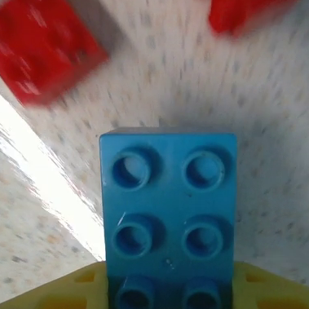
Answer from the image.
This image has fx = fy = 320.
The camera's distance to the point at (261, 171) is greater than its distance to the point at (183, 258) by 43 millimeters.
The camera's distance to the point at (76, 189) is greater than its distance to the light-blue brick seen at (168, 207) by 51 millimeters.
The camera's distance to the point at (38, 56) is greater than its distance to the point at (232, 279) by 26 millimeters.
